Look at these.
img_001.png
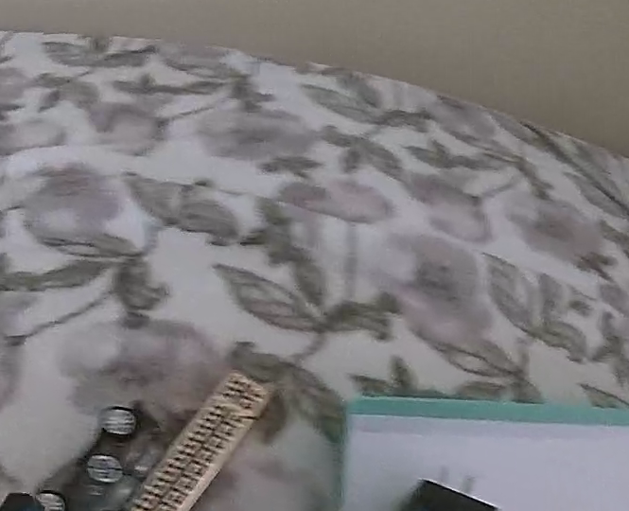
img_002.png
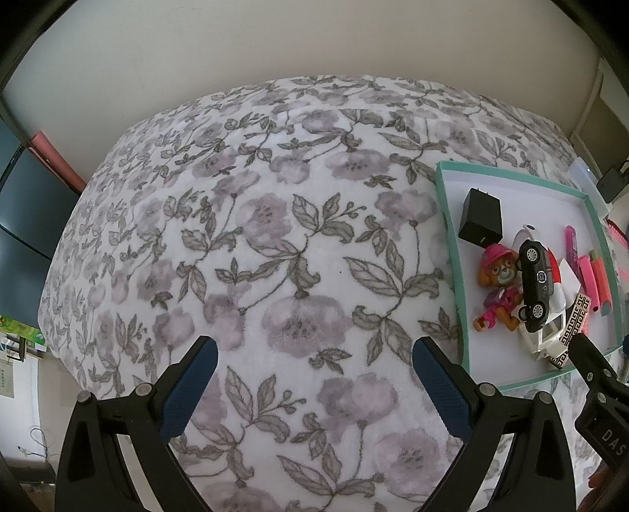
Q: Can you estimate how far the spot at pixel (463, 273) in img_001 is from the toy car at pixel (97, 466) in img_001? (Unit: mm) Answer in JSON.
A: {"value_mm": 220}
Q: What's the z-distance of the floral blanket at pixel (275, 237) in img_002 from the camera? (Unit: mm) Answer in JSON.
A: {"value_mm": 251}
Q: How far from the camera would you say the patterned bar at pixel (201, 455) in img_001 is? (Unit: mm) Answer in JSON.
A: {"value_mm": 223}
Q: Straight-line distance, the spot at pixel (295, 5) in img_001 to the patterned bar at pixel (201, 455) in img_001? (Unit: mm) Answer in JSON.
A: {"value_mm": 367}
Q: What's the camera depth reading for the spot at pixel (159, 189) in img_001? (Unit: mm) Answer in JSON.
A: {"value_mm": 311}
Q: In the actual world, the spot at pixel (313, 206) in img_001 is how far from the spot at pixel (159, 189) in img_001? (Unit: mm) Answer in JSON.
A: {"value_mm": 89}
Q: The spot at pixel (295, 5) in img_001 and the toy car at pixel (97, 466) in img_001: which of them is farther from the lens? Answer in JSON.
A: {"value": "spot at pixel (295, 5) in img_001"}
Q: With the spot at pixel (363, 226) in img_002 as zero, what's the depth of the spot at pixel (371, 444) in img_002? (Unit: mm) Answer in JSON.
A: {"value_mm": -77}
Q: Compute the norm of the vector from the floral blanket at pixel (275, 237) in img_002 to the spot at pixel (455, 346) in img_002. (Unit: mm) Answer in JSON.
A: {"value_mm": 207}
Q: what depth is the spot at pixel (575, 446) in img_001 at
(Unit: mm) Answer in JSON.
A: {"value_mm": 272}
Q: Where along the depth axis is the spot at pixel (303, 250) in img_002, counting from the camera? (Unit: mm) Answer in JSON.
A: {"value_mm": 238}
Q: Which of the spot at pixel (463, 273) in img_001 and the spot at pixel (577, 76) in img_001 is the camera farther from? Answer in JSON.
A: {"value": "spot at pixel (577, 76) in img_001"}
